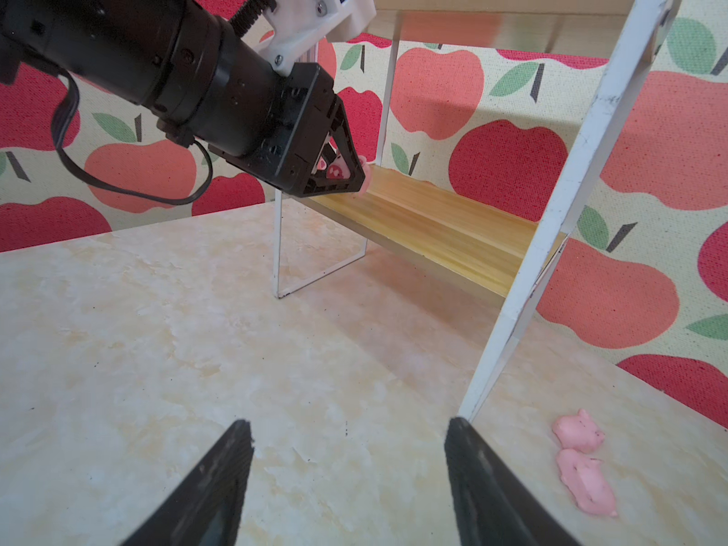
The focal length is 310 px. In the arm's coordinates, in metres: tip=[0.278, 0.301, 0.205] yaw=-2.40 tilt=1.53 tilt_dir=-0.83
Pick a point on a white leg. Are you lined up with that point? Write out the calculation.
White leg: pixel (627, 69)
Spot straight below the gripper: below the image
Error right in the image ~ 0.139 m
Error up in the image ~ 0.131 m
Image right, in the arm's axes = (cos(yaw), sin(yaw)) = (cos(-2.40), sin(-2.40)) = (-0.737, -0.675)
Image up, in the arm's axes = (-sin(yaw), cos(yaw)) = (0.675, -0.737)
Move = error right * image right + error up * image up = 0.139 * (-0.737, -0.675) + 0.131 * (0.675, -0.737) = (-0.014, -0.190) m
Target = tip + move = (0.278, 0.301) + (-0.014, -0.190) = (0.264, 0.111) m
Length of the move = sqrt((-0.014)**2 + (-0.190)**2) = 0.191 m
Lined up (within 0.02 m)? 0.191 >= 0.02, so no
